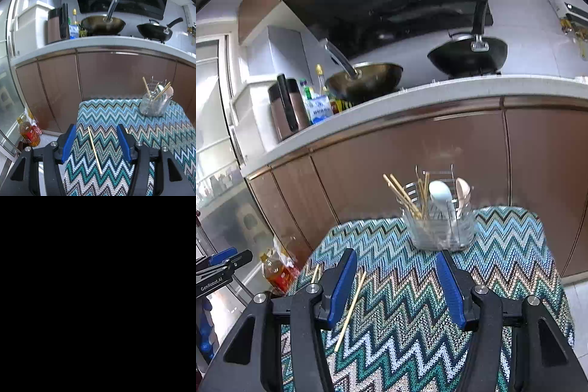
**Range to the loose chopstick seen at (94, 150)?
1) 10.6 inches
2) 15.3 inches**
1

**how far away is the loose chopstick seen at (94, 150) from the oil bottle seen at (28, 132)
1) 28.2 inches
2) 46.6 inches
3) 127.4 inches
4) 77.0 inches**
1

**Tell which is farther away: the zigzag-patterned cloth seen at (165, 135) or the point at (154, 84).
1) the zigzag-patterned cloth seen at (165, 135)
2) the point at (154, 84)**
2

**How far apart, point to point, are the point at (82, 151) and the zigzag-patterned cloth seen at (165, 135)?
1) 19.1 inches
2) 13.1 inches
3) 9.0 inches**
2

